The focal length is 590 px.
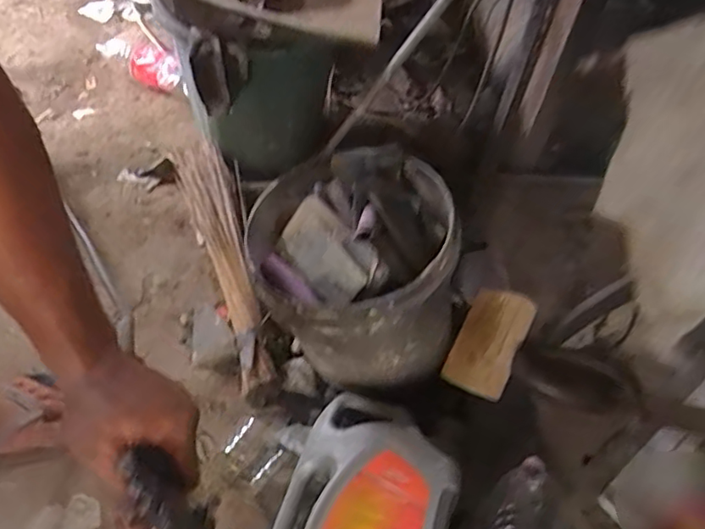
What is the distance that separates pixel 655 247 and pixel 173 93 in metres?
1.147

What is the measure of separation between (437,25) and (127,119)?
0.761 metres

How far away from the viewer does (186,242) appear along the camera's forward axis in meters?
1.043

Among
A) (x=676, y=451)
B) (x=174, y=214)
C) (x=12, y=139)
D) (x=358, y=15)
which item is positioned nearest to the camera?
(x=12, y=139)

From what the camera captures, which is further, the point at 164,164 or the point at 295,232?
the point at 164,164

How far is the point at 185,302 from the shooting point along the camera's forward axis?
0.926 m

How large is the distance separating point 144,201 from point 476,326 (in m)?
0.648

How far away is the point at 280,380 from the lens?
861 mm

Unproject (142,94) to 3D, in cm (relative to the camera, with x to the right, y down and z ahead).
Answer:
(-45.7, -37.1, 128.9)

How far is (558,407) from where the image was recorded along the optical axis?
0.738 meters

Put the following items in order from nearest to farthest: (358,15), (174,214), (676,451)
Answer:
(676,451), (358,15), (174,214)

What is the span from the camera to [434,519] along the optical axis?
644mm

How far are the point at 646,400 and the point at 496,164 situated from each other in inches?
20.24

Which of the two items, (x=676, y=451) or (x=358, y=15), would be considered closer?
(x=676, y=451)

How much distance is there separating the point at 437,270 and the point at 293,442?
0.335 m

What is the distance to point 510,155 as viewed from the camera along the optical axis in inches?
41.42

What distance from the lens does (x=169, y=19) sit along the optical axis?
93.2 centimetres

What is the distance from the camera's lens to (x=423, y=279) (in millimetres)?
640

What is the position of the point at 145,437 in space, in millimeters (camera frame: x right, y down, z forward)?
(-154, 128, 440)

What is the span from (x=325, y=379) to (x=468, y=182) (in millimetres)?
512

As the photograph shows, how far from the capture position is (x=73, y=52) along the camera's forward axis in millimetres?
1373

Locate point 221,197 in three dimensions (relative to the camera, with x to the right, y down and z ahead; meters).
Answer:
(-0.233, -0.119, 1.052)
